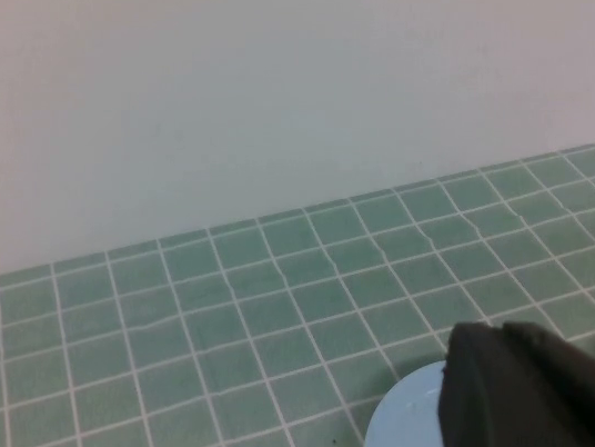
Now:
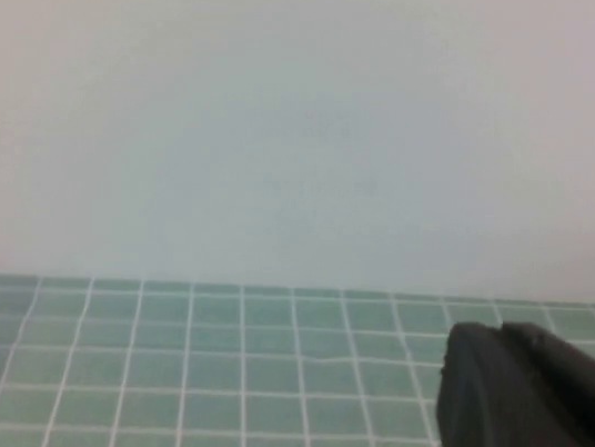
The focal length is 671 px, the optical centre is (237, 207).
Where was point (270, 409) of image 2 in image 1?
[103, 400]
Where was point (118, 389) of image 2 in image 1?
out of view
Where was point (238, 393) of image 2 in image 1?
[64, 392]
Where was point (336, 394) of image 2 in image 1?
[168, 361]
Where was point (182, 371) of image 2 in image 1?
[1, 386]
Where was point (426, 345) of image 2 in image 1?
[248, 279]
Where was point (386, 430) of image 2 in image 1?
[222, 386]
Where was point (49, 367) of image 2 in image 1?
out of view
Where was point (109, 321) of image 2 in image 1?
out of view
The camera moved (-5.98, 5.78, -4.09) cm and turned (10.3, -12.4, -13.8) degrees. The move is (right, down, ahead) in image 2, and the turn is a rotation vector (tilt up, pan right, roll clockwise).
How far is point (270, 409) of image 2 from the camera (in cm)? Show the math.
In image 1: (103, 400)
Lens distortion: small
With the camera's turn undone = (103, 400) rotated by (-10.3, 12.4, 13.8) degrees = (187, 508)
Shift in y = 508 − 409 = 99 px
Pixels from centre = 508 − 207 = 301 px
Depth = (focal length × move down − pixels from centre × move ahead) ÷ shift = (671 × 5.78 − 301 × (-4.09)) ÷ 99 = (3878.38 − (-1231.09)) ÷ 99 = 5109.47 ÷ 99 = 51.6 cm
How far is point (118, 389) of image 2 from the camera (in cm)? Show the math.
In image 1: out of view, so can't triangulate
Depth ≈ 53.4 cm
